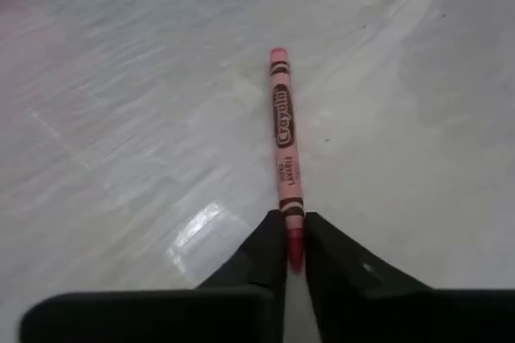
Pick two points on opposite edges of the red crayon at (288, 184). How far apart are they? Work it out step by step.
True span ≈ 8.6 cm
Endpoints: (276, 47), (297, 270)
Apparent span = sqrt((297 - 276)^2 + (270 - 47)^2) = 224 px
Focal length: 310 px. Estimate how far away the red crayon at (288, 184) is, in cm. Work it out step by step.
Distance = focal length * true span / apparent span = 310 * 8.6 / 224 = 11.9 cm
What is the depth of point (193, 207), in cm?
10.6
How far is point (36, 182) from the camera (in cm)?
10.3
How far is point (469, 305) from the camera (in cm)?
3.5
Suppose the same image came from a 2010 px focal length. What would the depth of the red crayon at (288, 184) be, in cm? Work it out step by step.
Distance = focal length * true span / apparent span = 2010 * 8.6 / 224 = 77.2 cm
